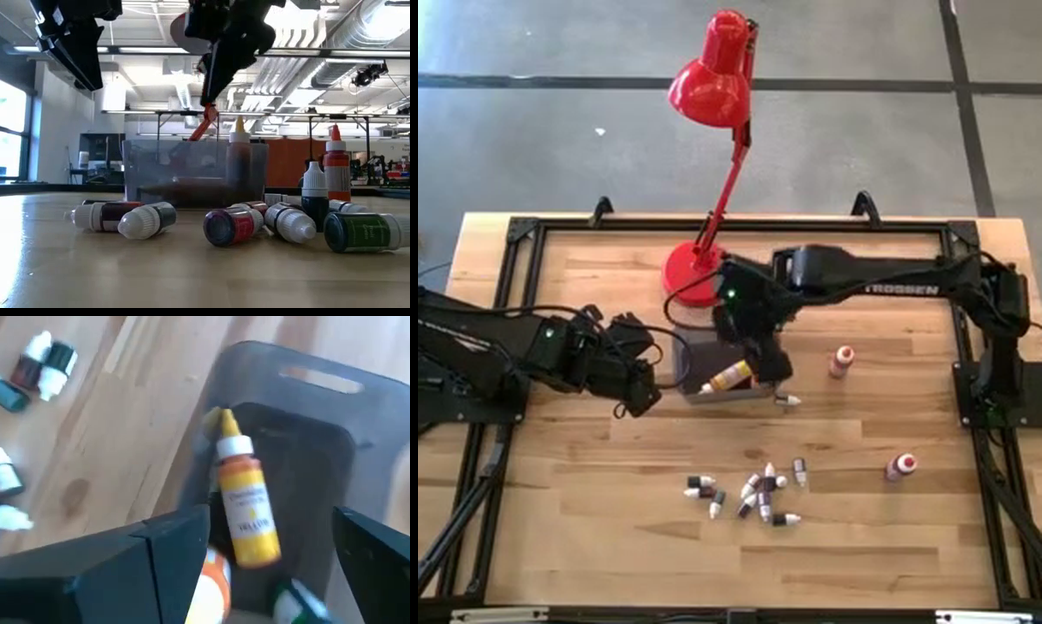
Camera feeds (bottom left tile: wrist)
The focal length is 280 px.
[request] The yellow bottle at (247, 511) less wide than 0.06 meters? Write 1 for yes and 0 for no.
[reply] 1
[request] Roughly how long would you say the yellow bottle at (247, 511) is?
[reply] Probably 0.124 meters.
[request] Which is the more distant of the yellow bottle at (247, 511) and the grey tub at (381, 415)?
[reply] The grey tub is deeper.
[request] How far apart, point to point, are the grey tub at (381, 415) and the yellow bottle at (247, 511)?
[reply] Best guess: 0.159 meters.
